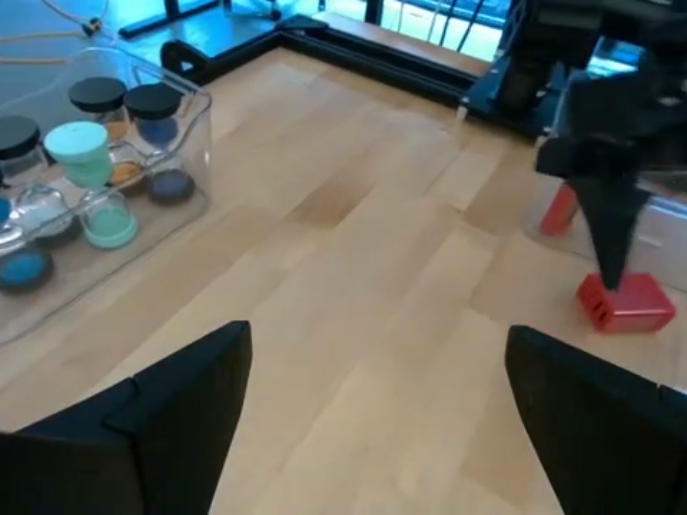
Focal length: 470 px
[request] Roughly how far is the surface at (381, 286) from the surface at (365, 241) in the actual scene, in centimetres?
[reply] 5.6 centimetres.
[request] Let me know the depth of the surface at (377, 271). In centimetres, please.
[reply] 41.4 centimetres.
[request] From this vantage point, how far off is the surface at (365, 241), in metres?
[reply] 0.439 metres.
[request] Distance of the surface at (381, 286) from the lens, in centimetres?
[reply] 40.3 centimetres.
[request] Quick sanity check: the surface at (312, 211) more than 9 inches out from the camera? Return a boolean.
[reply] True
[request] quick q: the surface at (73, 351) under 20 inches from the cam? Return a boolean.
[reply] True
